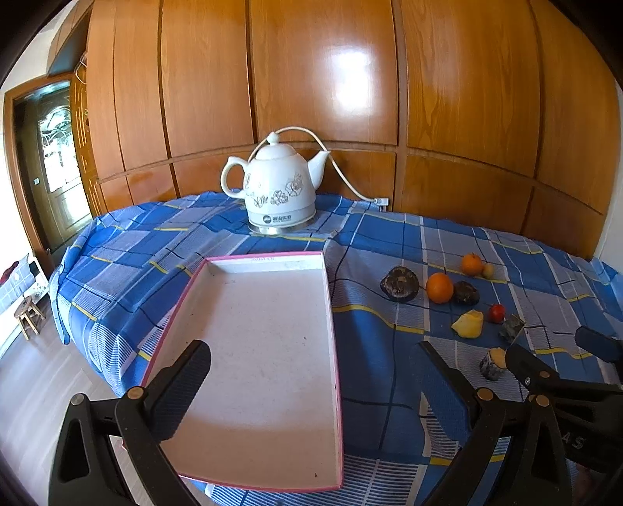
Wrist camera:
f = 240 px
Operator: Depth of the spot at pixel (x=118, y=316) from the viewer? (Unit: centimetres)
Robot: about 28.5 centimetres
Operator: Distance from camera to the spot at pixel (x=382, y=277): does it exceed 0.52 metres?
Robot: nope
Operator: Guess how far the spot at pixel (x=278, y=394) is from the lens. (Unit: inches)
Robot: about 8.0 inches
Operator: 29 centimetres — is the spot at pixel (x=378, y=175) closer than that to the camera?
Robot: nope
